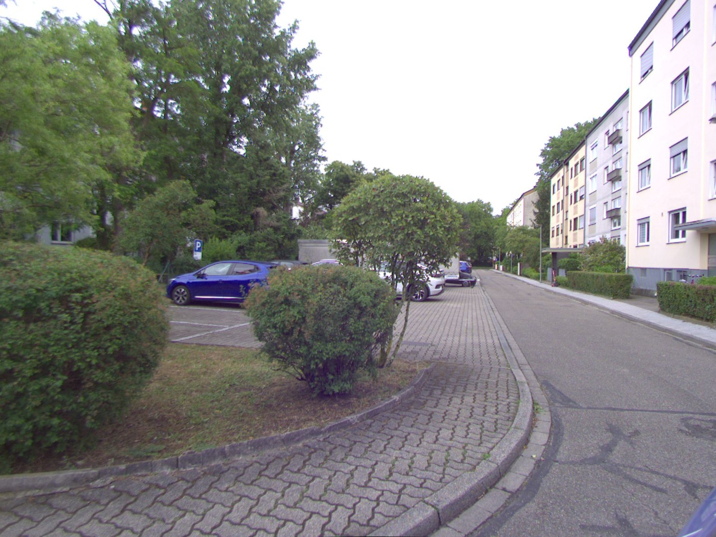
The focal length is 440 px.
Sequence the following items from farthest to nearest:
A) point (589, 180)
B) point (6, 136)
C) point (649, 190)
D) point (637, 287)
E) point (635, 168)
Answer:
point (589, 180)
point (635, 168)
point (649, 190)
point (637, 287)
point (6, 136)

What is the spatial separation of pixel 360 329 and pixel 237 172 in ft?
67.5

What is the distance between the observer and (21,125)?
5.98 m

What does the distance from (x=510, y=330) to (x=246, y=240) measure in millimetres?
15726

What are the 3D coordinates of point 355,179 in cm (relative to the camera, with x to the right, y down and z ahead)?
(-32, -1050, 5410)

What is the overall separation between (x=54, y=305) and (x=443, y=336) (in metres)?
7.33

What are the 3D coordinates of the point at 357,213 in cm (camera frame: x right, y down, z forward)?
(-1, -70, 585)

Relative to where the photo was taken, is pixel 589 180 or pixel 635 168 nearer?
pixel 635 168

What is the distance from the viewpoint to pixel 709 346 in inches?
323

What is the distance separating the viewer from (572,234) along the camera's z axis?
4670cm

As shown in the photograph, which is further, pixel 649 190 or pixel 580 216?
pixel 580 216

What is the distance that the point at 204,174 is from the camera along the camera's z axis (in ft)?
85.2

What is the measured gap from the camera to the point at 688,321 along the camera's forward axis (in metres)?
10.9

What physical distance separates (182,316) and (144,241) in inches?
211

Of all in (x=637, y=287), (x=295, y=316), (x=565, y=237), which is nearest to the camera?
(x=295, y=316)

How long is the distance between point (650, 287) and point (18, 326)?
2122cm

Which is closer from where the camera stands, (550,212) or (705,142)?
(705,142)

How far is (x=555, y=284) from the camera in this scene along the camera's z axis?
97.6 ft

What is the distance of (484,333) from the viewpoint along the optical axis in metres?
9.39

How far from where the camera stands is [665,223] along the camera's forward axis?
19537mm

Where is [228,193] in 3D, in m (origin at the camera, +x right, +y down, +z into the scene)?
(-7.84, -4.42, 27.32)

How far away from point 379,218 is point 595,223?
3847 centimetres

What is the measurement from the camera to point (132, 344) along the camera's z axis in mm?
7151
